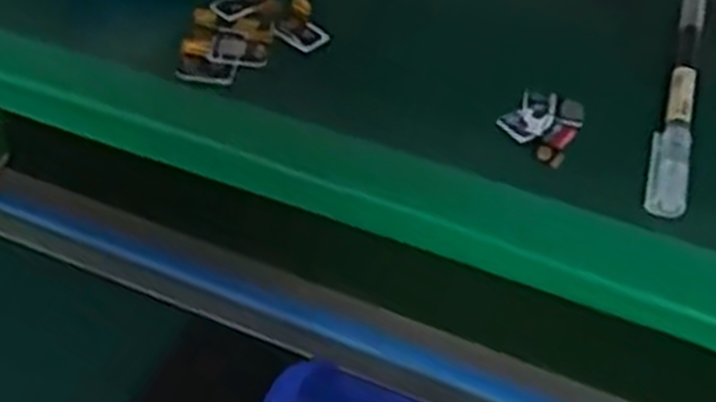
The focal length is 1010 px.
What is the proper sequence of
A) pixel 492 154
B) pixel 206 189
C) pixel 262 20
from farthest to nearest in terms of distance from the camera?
1. pixel 492 154
2. pixel 206 189
3. pixel 262 20

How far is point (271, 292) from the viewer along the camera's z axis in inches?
22.42

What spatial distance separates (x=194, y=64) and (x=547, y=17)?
0.342m

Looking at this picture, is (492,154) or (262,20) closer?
(262,20)

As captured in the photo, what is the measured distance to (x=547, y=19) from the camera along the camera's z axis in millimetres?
695

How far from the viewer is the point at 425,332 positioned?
1.799 ft

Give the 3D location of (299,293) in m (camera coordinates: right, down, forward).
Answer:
(-0.033, 0.052, 0.570)

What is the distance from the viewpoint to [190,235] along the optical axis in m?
0.557

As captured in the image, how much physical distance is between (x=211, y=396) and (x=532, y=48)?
0.368 metres

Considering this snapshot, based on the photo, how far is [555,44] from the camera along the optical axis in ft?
2.274

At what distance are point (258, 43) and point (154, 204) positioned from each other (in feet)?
0.488

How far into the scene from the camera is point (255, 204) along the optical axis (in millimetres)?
551

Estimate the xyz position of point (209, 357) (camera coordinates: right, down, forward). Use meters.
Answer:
(-0.065, 0.069, 0.443)

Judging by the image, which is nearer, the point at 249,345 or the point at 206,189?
the point at 249,345

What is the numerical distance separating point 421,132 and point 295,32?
0.289 metres

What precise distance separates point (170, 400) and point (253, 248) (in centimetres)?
14.4

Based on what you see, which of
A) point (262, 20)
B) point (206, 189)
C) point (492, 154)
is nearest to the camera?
point (262, 20)

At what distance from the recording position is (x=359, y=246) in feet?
1.833

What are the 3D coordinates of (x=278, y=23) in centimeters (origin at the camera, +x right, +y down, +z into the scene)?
(-3.5, -7.7, 43.9)

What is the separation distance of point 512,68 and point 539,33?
30mm

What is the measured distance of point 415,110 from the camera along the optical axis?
0.719 m

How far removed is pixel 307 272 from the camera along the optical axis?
0.567 meters
